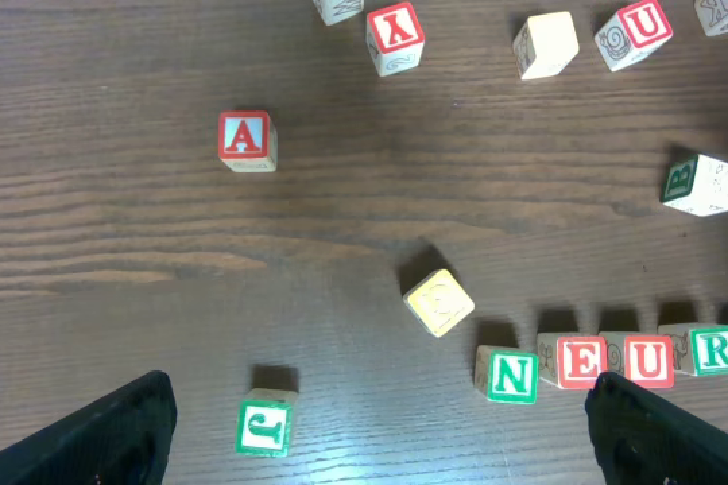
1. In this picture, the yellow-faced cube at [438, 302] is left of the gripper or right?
Hmm, right.
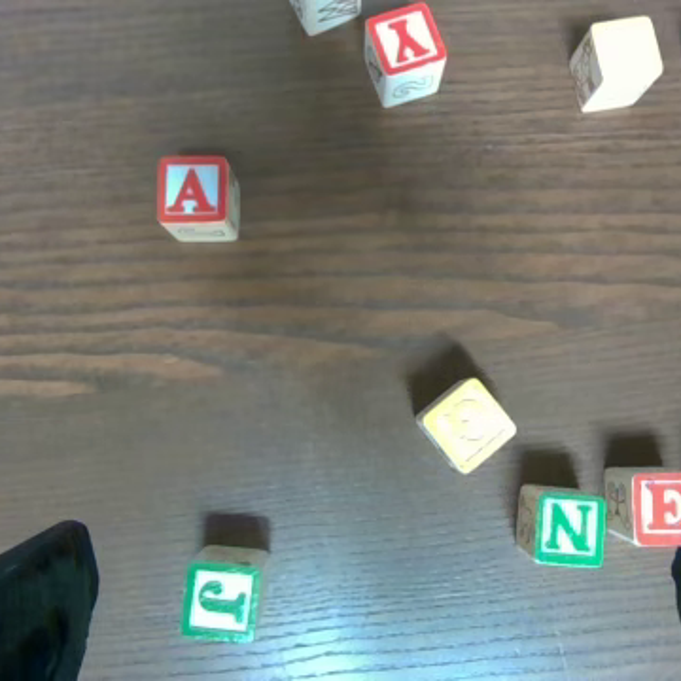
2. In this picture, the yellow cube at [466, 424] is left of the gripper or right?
Hmm, right.
